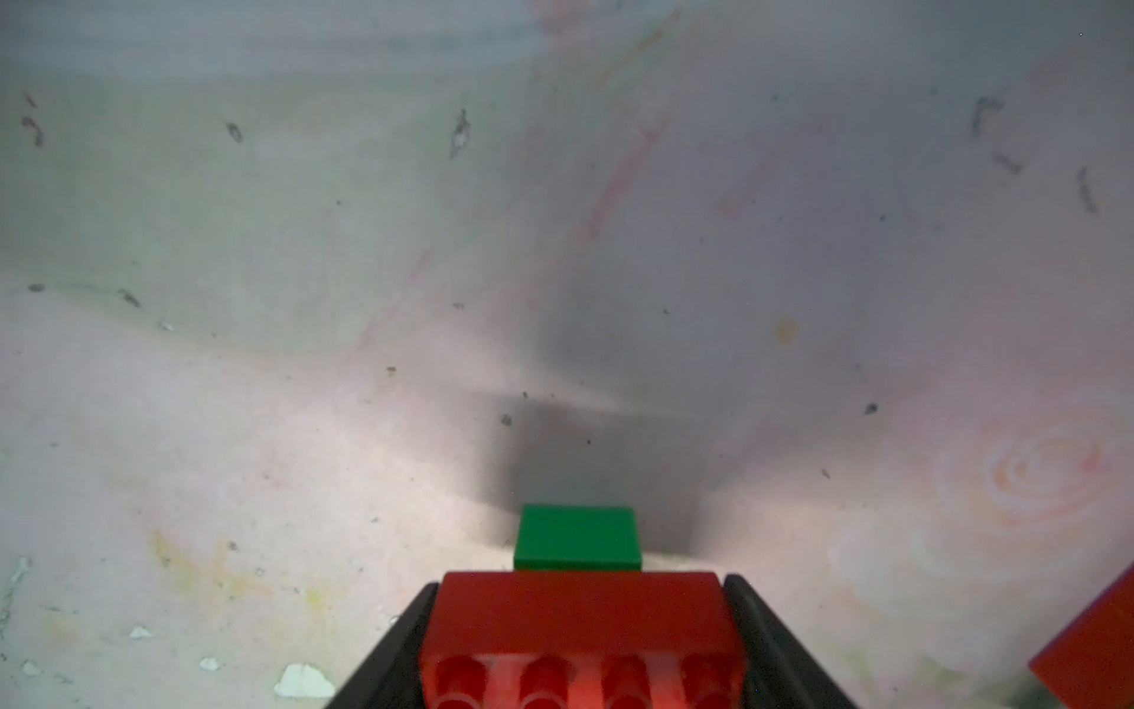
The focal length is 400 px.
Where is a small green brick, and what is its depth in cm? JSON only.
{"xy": [569, 537], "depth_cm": 10.5}
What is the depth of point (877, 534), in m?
0.118
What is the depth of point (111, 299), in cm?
9.7
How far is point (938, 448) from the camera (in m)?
0.108
